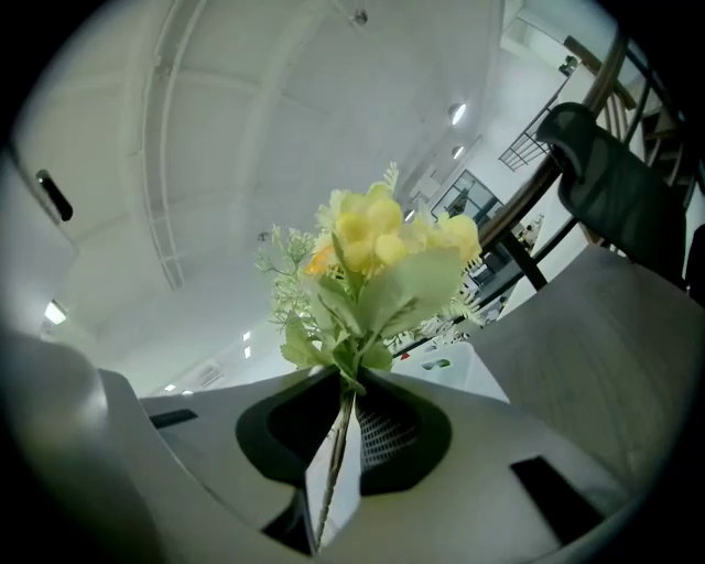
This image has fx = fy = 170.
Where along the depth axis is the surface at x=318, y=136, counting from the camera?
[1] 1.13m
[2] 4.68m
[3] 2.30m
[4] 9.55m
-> 3
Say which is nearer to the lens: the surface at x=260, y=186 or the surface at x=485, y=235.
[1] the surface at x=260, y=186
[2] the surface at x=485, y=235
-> 2
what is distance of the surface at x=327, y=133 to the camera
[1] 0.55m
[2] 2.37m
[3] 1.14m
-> 2
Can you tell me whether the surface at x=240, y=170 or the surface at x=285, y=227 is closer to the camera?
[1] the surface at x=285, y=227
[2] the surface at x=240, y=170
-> 2
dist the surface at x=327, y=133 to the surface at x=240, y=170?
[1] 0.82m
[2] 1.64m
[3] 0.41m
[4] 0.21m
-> 2
